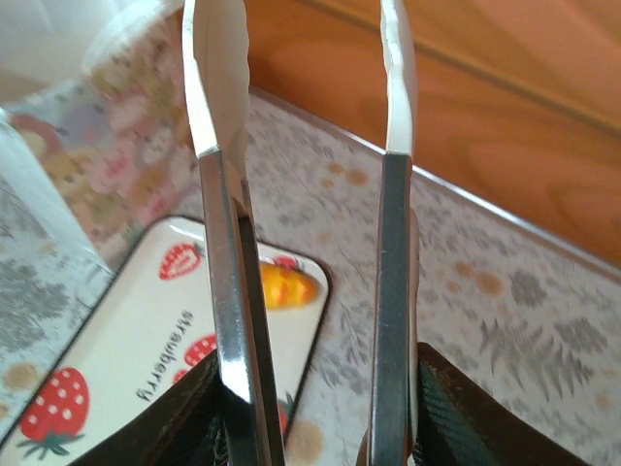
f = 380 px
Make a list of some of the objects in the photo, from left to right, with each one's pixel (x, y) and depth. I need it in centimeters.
- cartoon bear print bag: [99, 156], 36.6 cm
- white strawberry print tray: [154, 323], 45.8 cm
- yellow orange toy: [283, 287], 46.3 cm

